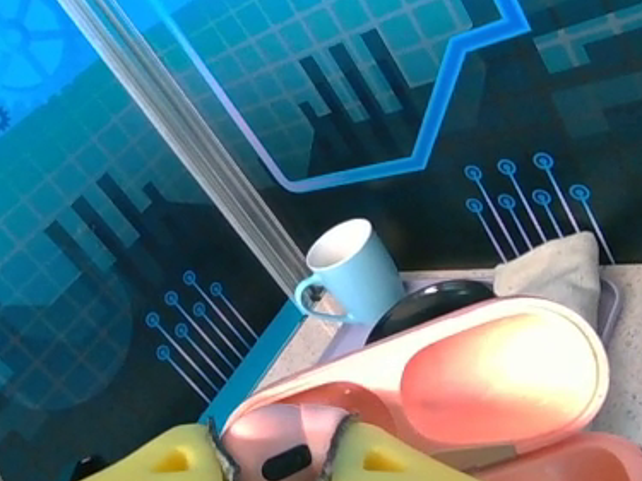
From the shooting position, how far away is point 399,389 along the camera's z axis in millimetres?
105

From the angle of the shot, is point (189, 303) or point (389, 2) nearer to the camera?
point (389, 2)

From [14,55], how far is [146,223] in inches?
9.71

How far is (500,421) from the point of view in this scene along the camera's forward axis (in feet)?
0.337

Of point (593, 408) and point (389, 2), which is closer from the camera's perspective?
point (593, 408)

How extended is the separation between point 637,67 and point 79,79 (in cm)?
58.7

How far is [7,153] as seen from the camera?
0.710 metres

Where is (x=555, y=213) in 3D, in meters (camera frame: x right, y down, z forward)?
(0.221, -0.026, 0.651)

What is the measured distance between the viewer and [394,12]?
0.592m

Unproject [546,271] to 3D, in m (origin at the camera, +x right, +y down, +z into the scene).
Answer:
(0.208, 0.028, 0.639)

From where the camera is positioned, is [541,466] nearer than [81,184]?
Yes

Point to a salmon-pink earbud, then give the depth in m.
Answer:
(273,478), 0.083 m

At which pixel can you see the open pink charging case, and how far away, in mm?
[524,399], 102 mm

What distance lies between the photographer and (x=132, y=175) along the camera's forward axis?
2.664 ft

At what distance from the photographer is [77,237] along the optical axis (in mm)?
759

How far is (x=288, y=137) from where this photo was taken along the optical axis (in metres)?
0.788

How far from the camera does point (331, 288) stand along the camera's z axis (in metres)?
0.743

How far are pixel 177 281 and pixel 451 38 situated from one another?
0.455 metres
